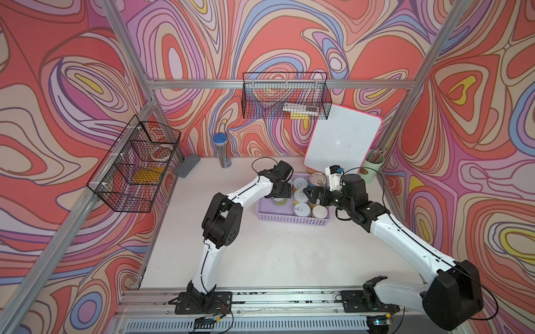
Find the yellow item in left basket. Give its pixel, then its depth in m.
(146, 175), 0.728 m
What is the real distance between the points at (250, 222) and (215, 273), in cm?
33.9
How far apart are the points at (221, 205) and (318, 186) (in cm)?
33.5
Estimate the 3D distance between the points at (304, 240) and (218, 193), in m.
0.50
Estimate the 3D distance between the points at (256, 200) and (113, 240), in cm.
55.4
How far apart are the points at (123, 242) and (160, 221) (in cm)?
23.3
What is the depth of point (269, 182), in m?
0.69
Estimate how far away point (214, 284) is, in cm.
66.3
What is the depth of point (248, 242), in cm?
90.6
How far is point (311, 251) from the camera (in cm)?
88.9
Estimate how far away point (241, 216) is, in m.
0.57
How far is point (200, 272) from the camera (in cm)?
61.5
